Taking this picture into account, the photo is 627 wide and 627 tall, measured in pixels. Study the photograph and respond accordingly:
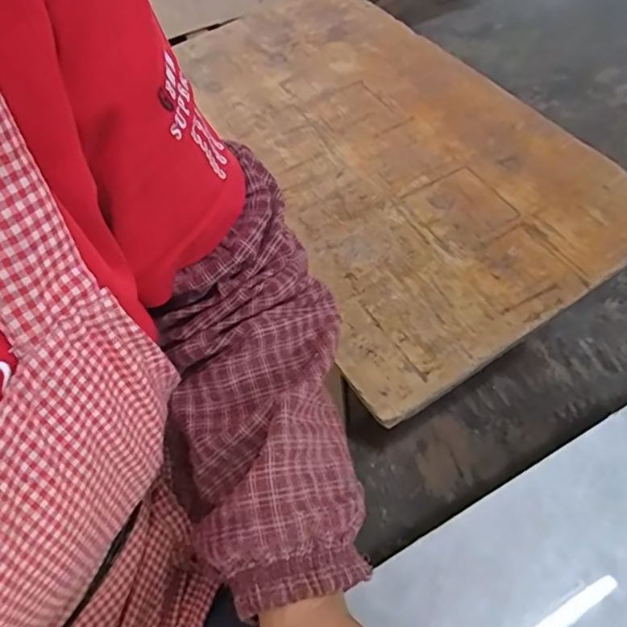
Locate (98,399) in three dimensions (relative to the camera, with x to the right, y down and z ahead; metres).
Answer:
(-0.077, 0.031, 0.198)

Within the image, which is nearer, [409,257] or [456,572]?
[456,572]

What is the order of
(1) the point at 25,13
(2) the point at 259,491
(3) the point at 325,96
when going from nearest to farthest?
(1) the point at 25,13 → (2) the point at 259,491 → (3) the point at 325,96

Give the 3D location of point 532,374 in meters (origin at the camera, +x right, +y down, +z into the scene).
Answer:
(0.441, 0.121, 1.099)

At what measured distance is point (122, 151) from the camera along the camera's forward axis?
0.664ft

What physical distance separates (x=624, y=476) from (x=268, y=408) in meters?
0.20

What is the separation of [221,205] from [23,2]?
13.2 centimetres

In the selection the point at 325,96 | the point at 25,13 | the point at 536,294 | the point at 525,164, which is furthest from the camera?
the point at 325,96

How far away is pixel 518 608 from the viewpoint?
10.82 inches

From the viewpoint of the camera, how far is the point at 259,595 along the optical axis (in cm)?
24.2

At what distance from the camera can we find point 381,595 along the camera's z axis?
284mm

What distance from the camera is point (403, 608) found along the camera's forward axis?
0.28 meters

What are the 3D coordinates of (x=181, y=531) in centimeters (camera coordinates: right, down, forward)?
(-7.8, 12.9, 32.9)

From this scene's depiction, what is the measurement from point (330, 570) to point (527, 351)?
3.223 ft

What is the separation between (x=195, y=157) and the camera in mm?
248

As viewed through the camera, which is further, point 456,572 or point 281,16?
point 281,16

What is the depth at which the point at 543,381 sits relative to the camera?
3.569ft

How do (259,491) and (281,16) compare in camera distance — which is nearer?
(259,491)

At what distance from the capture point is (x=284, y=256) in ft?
0.97

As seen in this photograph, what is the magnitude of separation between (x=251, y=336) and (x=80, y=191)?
11.7cm

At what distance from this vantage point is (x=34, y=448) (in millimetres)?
178

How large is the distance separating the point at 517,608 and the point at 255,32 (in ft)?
3.48

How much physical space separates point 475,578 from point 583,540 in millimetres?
60
